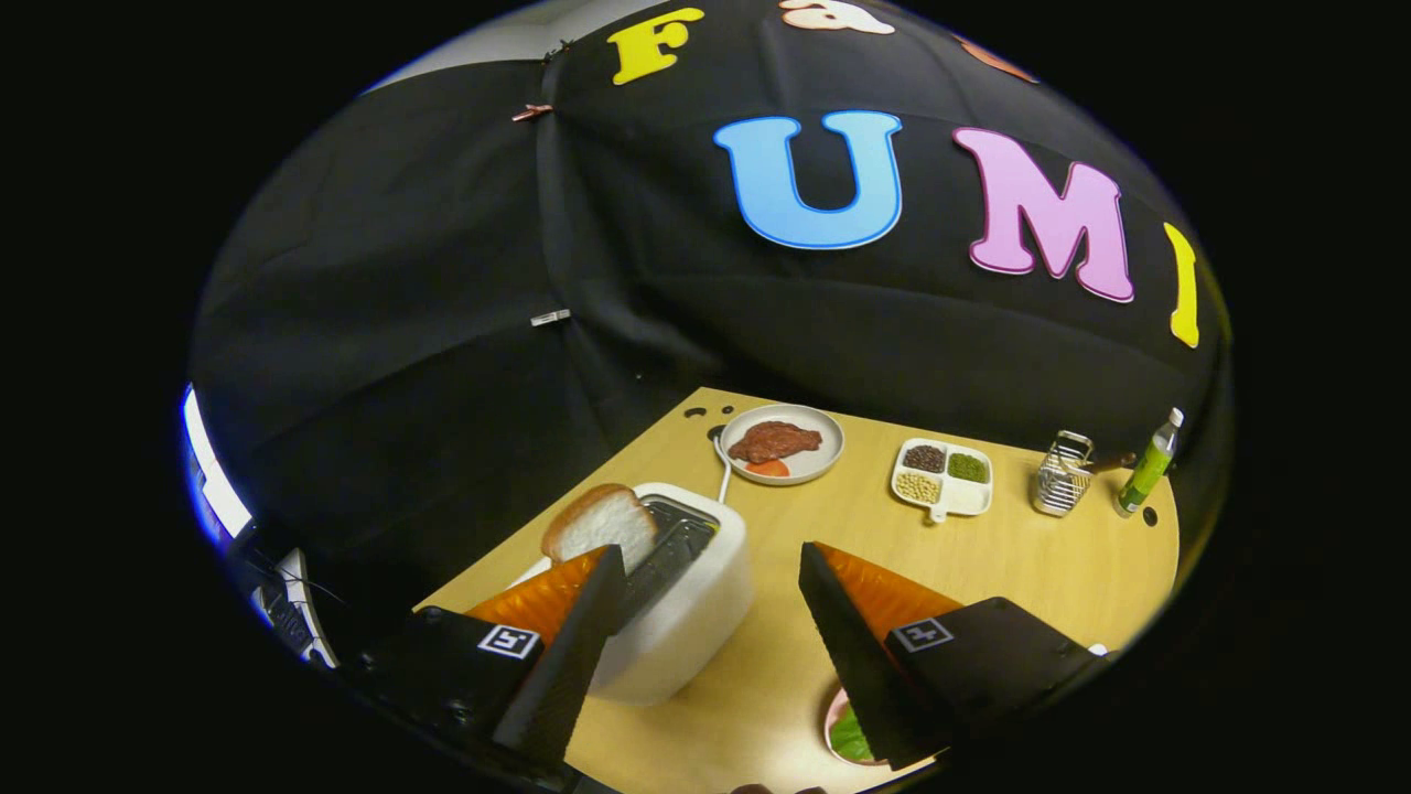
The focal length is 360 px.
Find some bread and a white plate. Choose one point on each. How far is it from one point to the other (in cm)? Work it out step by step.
Bread: pixel (604, 519), depth: about 21.1 cm
White plate: pixel (810, 461), depth: about 55.1 cm
Gap across the image: about 22.0 cm
Depth gap = 55.1 - 21.1 = 34.0 cm
Straight-line distance = sqrt(gap across the image^2 + depth gap^2) = sqrt(22.0^2 + 34.0^2) = 40.5 cm
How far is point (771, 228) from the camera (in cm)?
57.7
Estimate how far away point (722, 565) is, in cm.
22.6
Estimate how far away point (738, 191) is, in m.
0.56
